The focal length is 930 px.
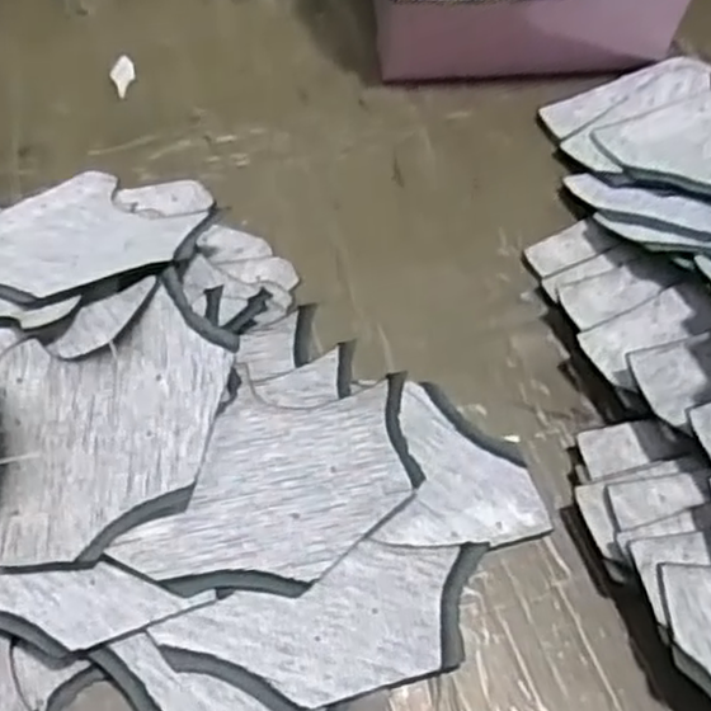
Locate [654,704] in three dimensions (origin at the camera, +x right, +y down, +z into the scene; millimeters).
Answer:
(119, 143, 390)

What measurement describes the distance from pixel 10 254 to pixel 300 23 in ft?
0.811

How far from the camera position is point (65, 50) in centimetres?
57.2

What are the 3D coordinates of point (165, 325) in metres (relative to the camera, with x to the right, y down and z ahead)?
(-0.090, -0.013, 0.426)

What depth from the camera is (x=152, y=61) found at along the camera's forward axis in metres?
0.572

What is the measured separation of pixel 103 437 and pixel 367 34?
0.326m

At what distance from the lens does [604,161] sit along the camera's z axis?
21.28 inches

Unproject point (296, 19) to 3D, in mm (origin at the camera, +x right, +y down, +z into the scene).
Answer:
(-41, -206, 598)

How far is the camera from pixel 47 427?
40.0cm

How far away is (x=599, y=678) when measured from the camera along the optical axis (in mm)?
394

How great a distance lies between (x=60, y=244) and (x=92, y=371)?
0.084 metres

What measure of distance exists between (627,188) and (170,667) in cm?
34.4

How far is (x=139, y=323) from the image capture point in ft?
1.399

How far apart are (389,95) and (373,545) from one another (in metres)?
0.285

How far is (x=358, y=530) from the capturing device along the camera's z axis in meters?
0.408

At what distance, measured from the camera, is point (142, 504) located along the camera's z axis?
0.391 meters

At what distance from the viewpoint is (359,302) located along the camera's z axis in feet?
1.619
